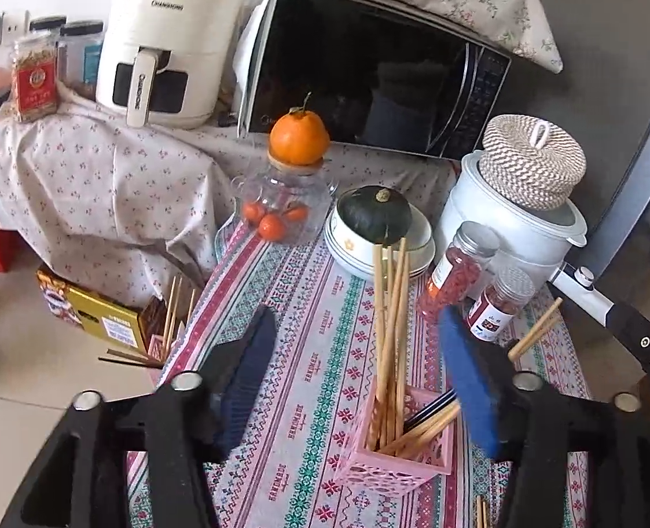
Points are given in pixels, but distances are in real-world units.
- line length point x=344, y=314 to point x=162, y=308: 36.8 centimetres.
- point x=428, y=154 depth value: 63.7 centimetres.
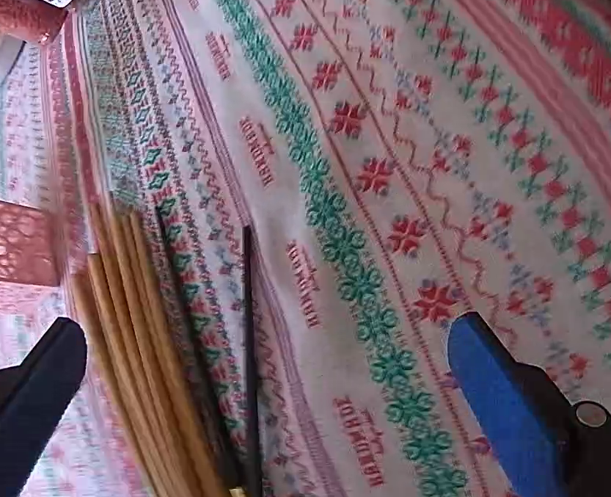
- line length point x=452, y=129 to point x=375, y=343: 8.5 centimetres.
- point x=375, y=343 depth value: 16.8 centimetres.
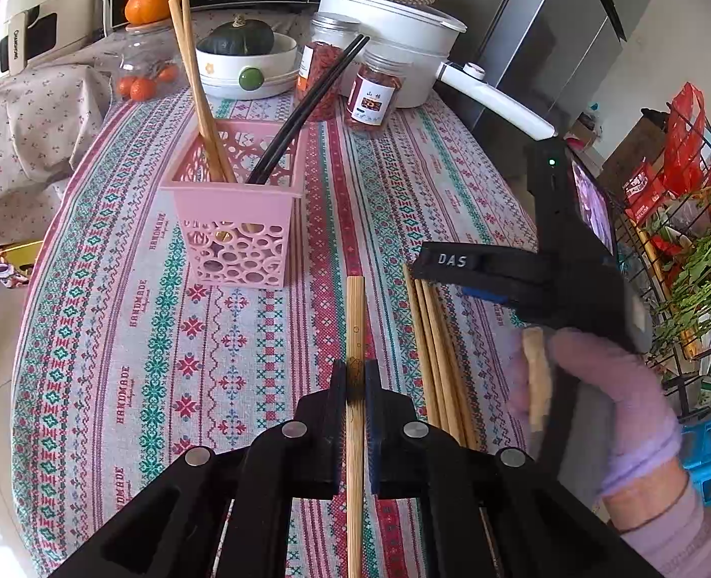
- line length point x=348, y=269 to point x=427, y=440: 19.4 centimetres.
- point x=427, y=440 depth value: 7.2 centimetres.
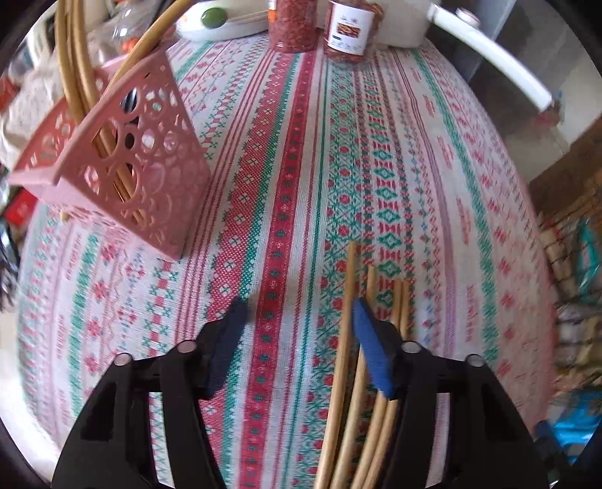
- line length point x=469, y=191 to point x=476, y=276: 7.6 centimetres.
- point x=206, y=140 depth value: 15.7 centimetres.
